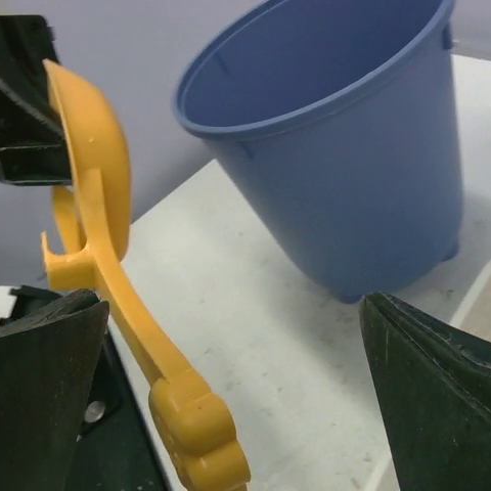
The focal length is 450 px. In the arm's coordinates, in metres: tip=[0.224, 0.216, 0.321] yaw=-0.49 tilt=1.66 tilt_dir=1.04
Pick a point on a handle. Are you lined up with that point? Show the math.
Handle: pixel (163, 377)
Going straight down, the gripper lands: below the picture
Gap right in the picture ≈ -0.026 m
Gap up in the picture ≈ -0.022 m (as if seen from straight overhead; perspective puts the point's pixel above the landing spot)
Picture right, in the arm's axes = (cos(yaw), sin(yaw)) = (cos(-0.49), sin(-0.49)) = (0.882, -0.471)
Picture up, in the arm's axes = (-sin(yaw), cos(yaw)) = (0.471, 0.882)
Move = gap right × picture right + gap up × picture up = -0.026 × (0.882, -0.471) + (-0.022) × (0.471, 0.882) = (-0.033, -0.007) m
New position = tip + move = (0.224, 0.216) + (-0.033, -0.007) = (0.191, 0.209) m
Length of the move = √((-0.033)² + (-0.007)²) = 0.034 m
Lined up (within 0.02 m)? 0.034 ≥ 0.02, so no
